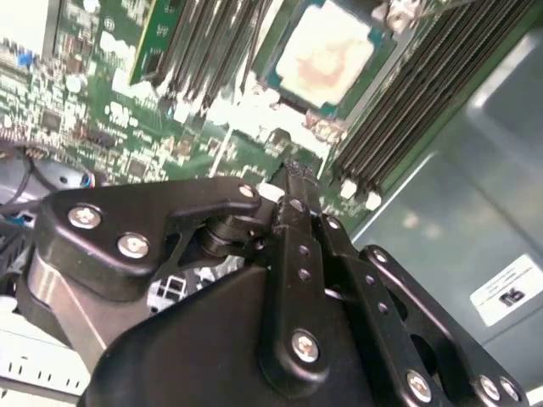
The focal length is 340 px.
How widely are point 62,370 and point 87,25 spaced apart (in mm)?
219

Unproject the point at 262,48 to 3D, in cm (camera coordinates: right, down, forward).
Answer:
(-0.4, -8.4, 18.4)

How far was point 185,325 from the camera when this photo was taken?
62mm

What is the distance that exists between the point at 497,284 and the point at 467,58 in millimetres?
125

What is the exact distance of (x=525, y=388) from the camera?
0.366 feet

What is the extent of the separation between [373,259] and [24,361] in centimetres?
24.3

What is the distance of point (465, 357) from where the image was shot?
86 mm

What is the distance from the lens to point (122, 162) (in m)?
0.228

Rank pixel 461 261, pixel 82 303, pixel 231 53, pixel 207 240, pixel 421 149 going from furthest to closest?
1. pixel 421 149
2. pixel 231 53
3. pixel 461 261
4. pixel 207 240
5. pixel 82 303

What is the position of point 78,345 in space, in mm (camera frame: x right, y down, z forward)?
(-38, 28, 65)

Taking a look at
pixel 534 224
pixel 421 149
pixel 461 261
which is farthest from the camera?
pixel 421 149

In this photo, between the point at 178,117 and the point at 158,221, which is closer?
the point at 158,221

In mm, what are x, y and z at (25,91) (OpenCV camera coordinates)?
(-148, -67, 201)

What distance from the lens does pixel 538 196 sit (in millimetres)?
142

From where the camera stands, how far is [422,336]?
0.098 metres

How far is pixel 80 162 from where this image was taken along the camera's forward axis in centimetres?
22.9

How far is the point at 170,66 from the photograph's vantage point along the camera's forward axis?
0.617ft

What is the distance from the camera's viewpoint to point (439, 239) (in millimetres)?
182

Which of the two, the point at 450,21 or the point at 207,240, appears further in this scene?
the point at 450,21

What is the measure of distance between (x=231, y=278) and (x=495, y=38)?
19.9 cm

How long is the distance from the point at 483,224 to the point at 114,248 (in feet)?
0.537

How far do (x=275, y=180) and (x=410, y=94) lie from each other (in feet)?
0.347

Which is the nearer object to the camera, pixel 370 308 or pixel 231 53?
pixel 370 308
